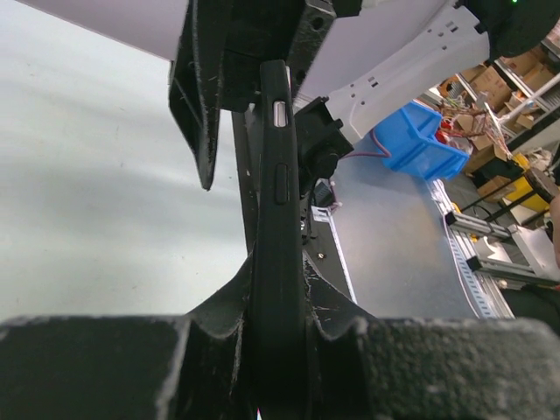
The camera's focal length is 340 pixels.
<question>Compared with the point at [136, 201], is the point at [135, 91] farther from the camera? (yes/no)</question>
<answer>yes</answer>
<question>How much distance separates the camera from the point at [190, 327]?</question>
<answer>3.4cm</answer>
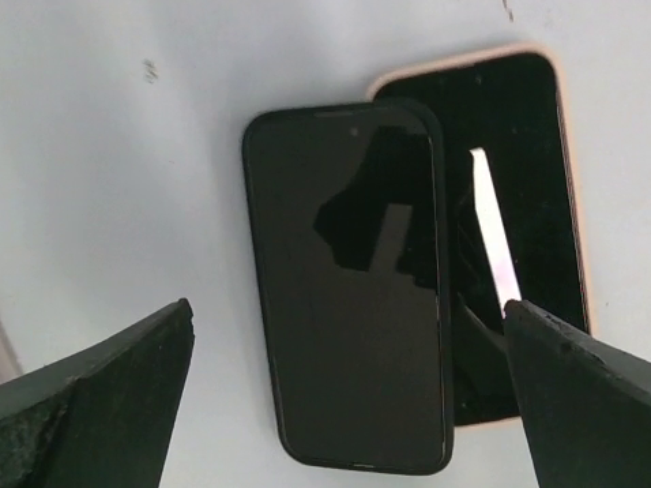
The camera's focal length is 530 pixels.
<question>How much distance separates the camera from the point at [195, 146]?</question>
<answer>21.3cm</answer>
